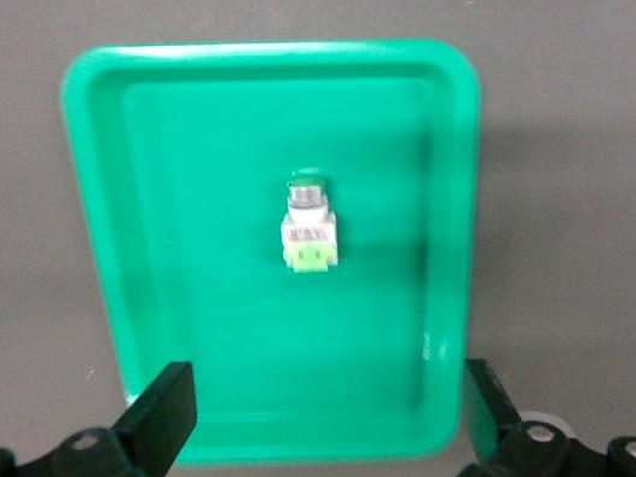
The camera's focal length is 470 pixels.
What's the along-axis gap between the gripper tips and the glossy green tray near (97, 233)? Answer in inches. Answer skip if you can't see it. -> about 6.4 inches
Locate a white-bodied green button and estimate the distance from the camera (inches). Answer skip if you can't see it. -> (307, 230), 12.7 inches
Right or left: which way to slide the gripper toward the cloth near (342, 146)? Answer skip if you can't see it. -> skip
